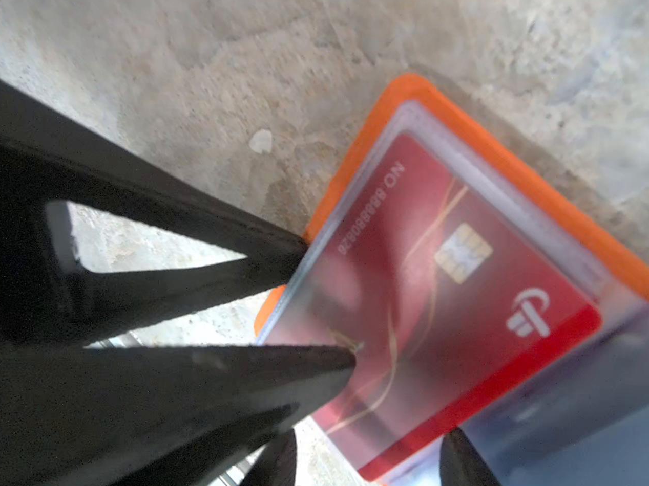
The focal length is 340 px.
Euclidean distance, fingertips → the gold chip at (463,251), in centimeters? 6 centimeters
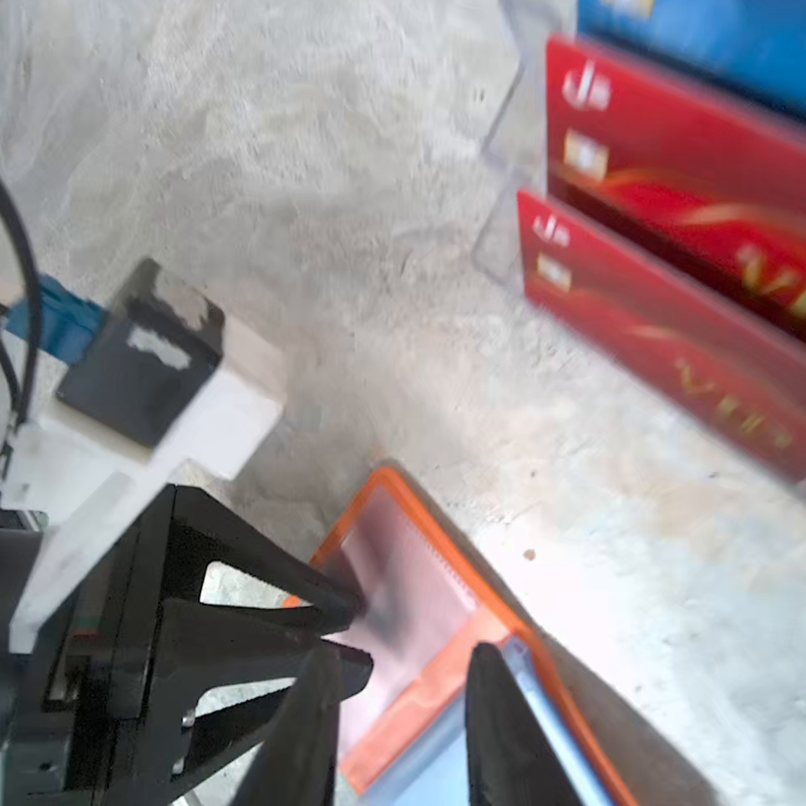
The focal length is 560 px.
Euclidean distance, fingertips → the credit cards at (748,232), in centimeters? 10 centimeters
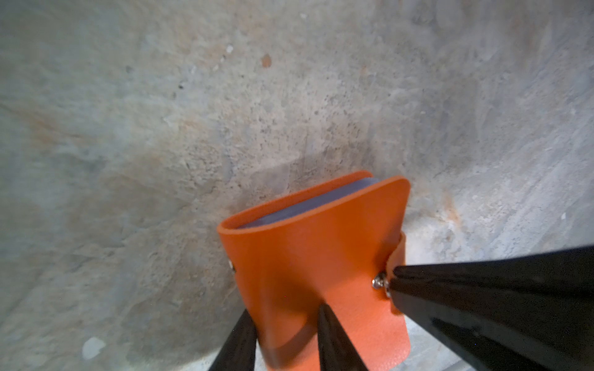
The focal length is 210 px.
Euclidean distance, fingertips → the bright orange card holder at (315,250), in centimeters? 4 centimeters
